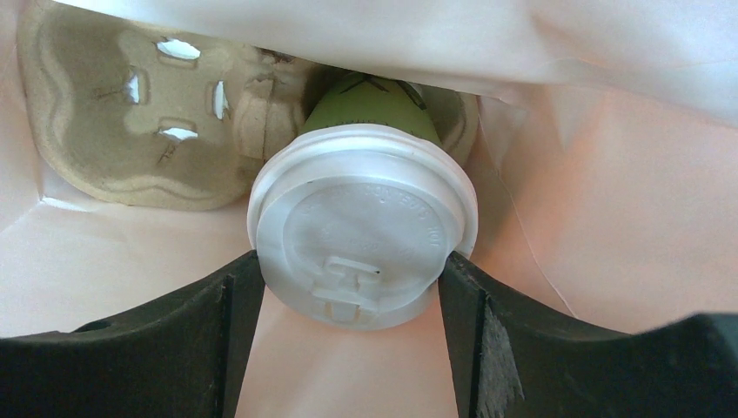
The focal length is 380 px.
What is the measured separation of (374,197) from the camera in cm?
11.9

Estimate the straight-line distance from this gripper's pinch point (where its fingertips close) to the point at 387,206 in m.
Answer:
0.037

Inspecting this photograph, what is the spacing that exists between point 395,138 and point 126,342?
0.087 metres

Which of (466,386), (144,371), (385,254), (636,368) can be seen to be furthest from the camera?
(385,254)

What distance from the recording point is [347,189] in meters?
0.118

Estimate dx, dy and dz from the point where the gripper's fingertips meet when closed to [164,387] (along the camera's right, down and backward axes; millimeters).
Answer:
(-33, 17, 74)

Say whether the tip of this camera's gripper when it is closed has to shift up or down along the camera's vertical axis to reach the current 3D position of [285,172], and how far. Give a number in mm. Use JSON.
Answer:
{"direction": "up", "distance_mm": 30}

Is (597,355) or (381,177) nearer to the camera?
(597,355)

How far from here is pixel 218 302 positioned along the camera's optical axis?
0.103 metres

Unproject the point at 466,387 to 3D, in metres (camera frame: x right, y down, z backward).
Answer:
(0.028, 0.051, -0.109)

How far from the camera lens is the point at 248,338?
5.07 inches

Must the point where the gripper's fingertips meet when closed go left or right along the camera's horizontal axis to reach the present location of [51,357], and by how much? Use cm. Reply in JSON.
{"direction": "left", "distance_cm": 3.3}

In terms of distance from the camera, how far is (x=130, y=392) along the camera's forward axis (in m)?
0.064

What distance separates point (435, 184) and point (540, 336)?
2.58 inches

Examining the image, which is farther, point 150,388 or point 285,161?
point 285,161

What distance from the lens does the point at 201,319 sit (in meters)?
0.092

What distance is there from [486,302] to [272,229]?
0.236 feet

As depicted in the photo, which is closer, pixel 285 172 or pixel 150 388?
pixel 150 388

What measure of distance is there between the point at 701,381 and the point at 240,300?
0.111 m

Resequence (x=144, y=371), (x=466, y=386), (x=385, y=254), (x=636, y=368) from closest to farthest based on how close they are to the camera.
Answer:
(x=636, y=368) < (x=144, y=371) < (x=466, y=386) < (x=385, y=254)

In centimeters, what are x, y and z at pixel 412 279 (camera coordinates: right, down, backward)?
(1.6, 2.4, -13.8)

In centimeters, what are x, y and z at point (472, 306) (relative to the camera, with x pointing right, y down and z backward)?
(2.8, 2.6, -10.3)

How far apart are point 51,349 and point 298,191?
3.00 inches

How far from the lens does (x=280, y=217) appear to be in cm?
12.4

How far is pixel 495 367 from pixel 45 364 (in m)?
0.082

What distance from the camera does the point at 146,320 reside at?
7.8 centimetres

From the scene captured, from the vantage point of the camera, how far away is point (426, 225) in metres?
0.125
